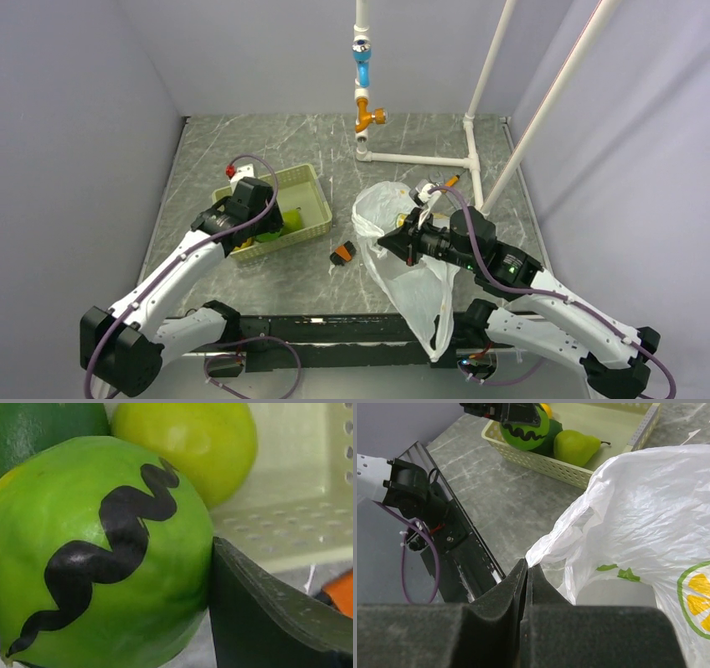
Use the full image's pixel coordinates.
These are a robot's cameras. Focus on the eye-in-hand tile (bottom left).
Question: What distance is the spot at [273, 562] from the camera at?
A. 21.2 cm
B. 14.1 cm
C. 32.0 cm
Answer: A. 21.2 cm

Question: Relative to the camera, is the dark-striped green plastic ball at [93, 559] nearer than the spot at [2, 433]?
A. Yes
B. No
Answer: A. Yes

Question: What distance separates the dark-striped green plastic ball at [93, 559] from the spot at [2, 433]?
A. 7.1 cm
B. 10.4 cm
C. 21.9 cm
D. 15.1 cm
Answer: B. 10.4 cm

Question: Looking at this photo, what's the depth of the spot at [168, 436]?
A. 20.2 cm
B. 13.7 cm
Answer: A. 20.2 cm

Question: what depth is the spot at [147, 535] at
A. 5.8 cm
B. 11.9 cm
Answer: B. 11.9 cm

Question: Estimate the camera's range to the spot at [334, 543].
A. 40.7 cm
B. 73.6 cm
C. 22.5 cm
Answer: C. 22.5 cm

